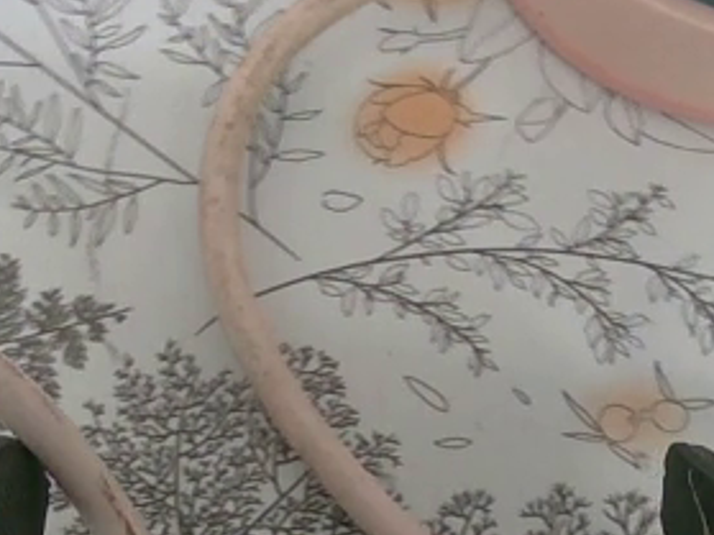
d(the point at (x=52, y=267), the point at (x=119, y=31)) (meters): 0.050
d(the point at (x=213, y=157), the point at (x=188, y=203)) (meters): 0.010
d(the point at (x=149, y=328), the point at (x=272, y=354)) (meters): 0.023
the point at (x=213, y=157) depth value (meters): 0.190
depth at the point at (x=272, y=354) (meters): 0.177
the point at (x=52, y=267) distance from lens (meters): 0.183
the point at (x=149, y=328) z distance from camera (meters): 0.179
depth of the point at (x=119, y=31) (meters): 0.199
